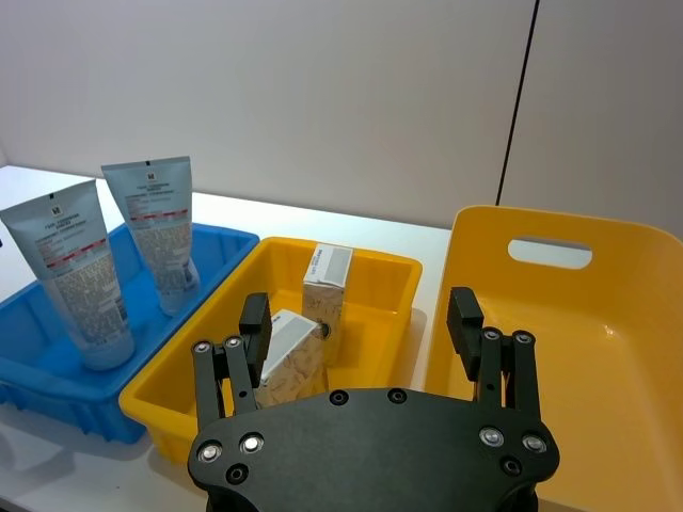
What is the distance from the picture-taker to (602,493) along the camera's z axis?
0.30 metres

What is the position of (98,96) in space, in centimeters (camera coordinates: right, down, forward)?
(-40.7, -26.4, 69.0)

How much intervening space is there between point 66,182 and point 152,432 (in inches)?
25.33

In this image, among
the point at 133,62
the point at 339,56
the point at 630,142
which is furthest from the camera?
the point at 133,62

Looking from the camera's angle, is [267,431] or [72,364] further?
[72,364]

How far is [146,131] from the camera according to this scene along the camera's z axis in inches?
27.59

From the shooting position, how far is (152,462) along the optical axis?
12.93 inches

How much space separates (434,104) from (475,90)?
0.05m

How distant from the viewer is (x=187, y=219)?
1.327 ft

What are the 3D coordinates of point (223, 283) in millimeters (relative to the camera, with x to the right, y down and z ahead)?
(-117, 28, 410)

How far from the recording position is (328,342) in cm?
38.2

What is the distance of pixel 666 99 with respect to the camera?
1.433 feet

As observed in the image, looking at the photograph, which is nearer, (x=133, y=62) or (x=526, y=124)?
(x=526, y=124)

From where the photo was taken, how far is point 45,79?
2.328 feet

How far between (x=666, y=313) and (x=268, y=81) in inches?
21.33

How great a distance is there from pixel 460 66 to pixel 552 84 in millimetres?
105

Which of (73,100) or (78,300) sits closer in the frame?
(78,300)

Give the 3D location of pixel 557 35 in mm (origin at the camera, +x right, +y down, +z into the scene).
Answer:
(230, -236, 447)

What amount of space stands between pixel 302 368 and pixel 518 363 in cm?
18.5

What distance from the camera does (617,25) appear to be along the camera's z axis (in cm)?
42.3

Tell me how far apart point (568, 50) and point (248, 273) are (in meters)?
0.42

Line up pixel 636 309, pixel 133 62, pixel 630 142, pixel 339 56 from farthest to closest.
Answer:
pixel 133 62, pixel 339 56, pixel 630 142, pixel 636 309

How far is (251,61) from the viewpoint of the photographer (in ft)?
1.92
